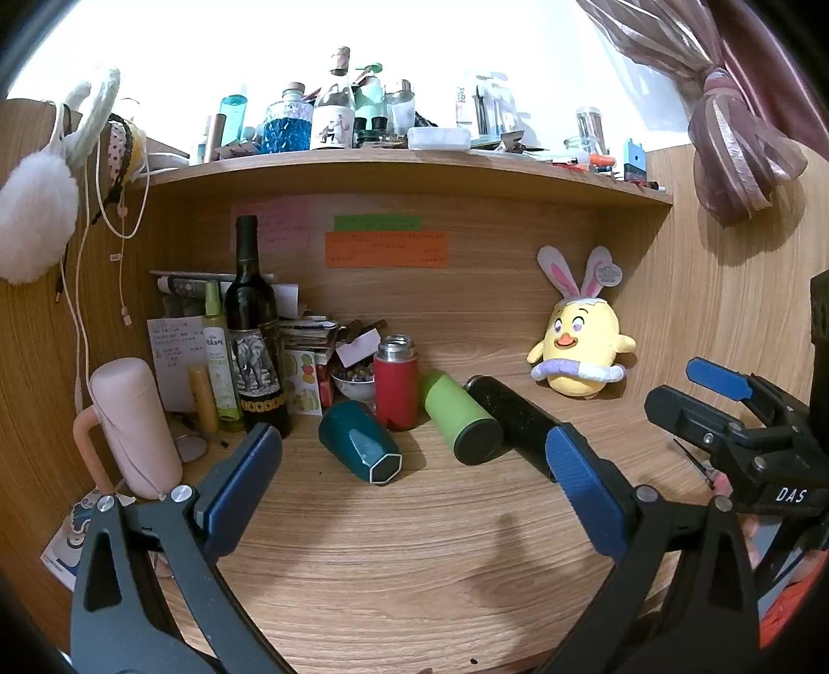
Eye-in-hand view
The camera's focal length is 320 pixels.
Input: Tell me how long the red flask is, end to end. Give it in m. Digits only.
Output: 0.134
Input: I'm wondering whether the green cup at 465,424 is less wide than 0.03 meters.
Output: No
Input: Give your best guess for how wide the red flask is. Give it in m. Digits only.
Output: 0.058
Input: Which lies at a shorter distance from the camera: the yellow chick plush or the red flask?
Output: red flask
